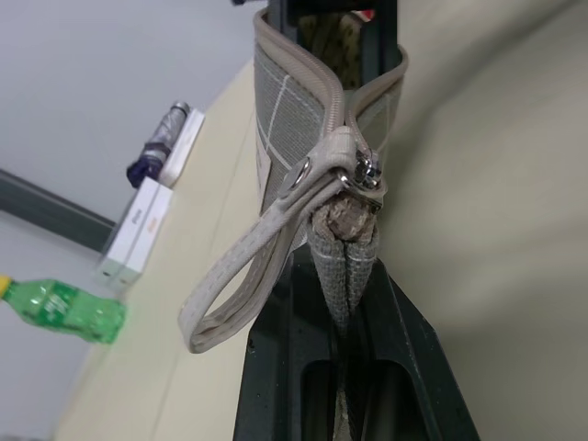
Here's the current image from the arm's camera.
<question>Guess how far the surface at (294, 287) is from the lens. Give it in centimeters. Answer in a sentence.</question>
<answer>Measured from the camera, the surface at (294, 287) is 7.0 cm away.</answer>
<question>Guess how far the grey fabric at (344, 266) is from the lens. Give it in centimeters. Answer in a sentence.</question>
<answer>Measured from the camera, the grey fabric at (344, 266) is 6.6 cm away.</answer>
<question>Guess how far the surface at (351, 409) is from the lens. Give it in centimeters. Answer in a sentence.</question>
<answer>Measured from the camera, the surface at (351, 409) is 6.7 cm away.</answer>
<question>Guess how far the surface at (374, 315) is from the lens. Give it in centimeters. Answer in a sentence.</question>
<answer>Measured from the camera, the surface at (374, 315) is 6.5 cm away.</answer>
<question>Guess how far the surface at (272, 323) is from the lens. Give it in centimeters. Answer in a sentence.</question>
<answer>Measured from the camera, the surface at (272, 323) is 6.5 cm away.</answer>
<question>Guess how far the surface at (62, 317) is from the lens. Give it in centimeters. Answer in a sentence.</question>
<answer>Measured from the camera, the surface at (62, 317) is 43.0 cm away.</answer>
